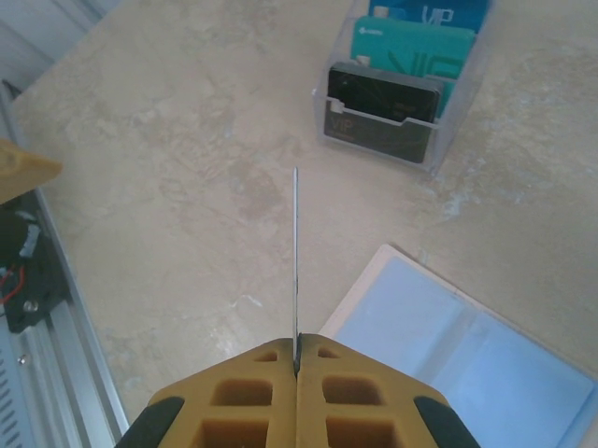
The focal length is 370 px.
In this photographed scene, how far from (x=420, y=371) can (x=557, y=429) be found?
0.076 metres

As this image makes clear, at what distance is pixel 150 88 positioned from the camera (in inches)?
17.12

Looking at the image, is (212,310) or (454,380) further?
(212,310)

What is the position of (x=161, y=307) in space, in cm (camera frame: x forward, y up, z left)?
(32.5, -7.6, 12.0)

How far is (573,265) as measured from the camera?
0.230 meters

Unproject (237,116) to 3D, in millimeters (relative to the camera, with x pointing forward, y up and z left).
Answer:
(371, 107, 60)

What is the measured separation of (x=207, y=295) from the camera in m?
0.313

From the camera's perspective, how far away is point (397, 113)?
0.868 ft

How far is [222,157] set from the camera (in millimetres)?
359

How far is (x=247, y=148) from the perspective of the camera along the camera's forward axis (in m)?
0.352

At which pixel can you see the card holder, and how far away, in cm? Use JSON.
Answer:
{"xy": [383, 107], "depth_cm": 26.9}

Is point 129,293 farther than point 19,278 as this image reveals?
No

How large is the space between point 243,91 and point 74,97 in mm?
263

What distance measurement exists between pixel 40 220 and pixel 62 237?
39 millimetres

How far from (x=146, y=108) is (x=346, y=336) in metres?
0.341

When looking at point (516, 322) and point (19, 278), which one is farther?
point (19, 278)

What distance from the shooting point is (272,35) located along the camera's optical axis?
1.292 ft

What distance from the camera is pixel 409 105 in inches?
10.16

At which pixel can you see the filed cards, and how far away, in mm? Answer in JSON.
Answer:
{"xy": [411, 52], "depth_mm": 263}
